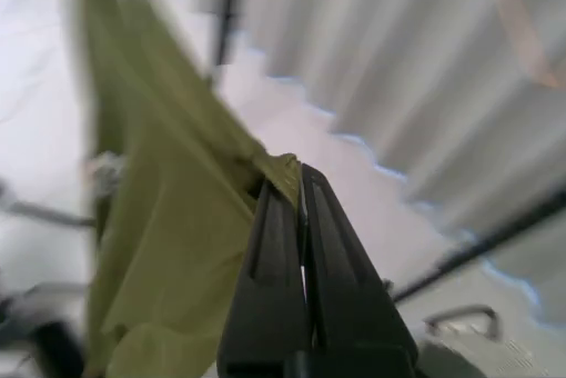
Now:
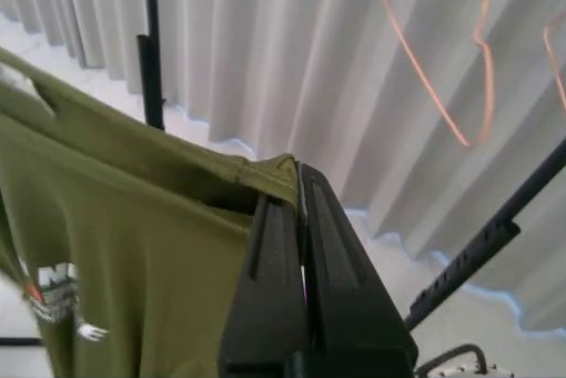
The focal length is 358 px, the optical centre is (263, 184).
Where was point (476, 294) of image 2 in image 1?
[494, 277]
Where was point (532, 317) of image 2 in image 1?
[547, 310]
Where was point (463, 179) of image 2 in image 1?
[517, 160]
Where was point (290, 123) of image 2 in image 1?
[349, 71]
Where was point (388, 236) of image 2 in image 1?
[421, 204]
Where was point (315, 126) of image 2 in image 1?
[376, 77]
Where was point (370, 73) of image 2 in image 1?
[448, 30]
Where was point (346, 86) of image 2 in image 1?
[419, 40]
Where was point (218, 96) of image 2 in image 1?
[282, 29]
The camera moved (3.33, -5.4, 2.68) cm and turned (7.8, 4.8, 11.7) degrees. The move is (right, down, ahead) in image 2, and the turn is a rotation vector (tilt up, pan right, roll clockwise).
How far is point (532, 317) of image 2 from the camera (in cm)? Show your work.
Match in image 1: (547, 310)
Lens distortion: too large to triangulate
Depth by eye ≈ 119.5 cm
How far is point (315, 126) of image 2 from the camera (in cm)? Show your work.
Match in image 1: (376, 77)
Lens distortion: small
Corrected for the turn = (376, 77) rotated by (-7.8, -4.8, -11.7) degrees = (323, 113)
Parallax in y = 113 − 126 = -13 px
Pixels from centre = 113 − 184 = -71 px
Depth = (focal length × move down − pixels from centre × move ahead) / parallax = (358 × (-5.4) − (-71) × 2.68) / (-13) = (-1933.2 − (-190.28)) / (-13) = -1742.92 / (-13) = 134.1 cm
